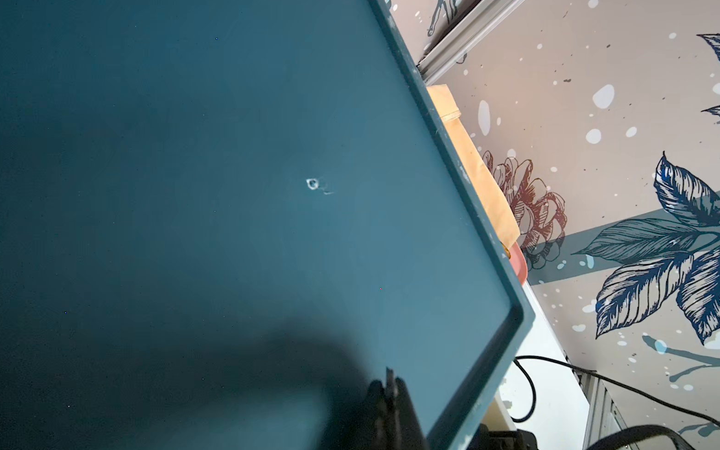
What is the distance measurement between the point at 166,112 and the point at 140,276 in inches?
1.69

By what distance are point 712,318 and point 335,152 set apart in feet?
2.430

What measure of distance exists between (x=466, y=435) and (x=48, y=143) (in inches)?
5.56

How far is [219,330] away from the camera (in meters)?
0.078

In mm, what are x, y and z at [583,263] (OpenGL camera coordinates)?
(455, -74, -598)

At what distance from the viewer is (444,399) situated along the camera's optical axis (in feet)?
0.376

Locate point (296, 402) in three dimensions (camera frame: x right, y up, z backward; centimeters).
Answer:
(-1.6, -4.3, -8.3)

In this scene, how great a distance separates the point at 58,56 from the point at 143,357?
70 millimetres

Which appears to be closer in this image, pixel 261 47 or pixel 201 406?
pixel 201 406

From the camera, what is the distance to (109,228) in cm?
7.4

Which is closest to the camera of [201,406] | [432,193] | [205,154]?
[201,406]

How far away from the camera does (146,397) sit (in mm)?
67

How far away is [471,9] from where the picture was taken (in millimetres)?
559

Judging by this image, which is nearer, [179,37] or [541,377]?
[179,37]

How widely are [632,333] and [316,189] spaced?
0.768 meters

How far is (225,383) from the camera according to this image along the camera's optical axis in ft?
0.246

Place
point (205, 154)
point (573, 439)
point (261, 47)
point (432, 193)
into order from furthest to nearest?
point (573, 439) → point (432, 193) → point (261, 47) → point (205, 154)

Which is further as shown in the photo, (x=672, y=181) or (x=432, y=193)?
(x=672, y=181)

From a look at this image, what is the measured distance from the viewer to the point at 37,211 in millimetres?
68

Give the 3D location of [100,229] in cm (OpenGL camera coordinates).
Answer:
(-5.6, -0.1, -7.3)

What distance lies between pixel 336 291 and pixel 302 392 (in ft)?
0.092

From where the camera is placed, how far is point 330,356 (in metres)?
0.092

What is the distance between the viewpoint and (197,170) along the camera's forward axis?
0.089m
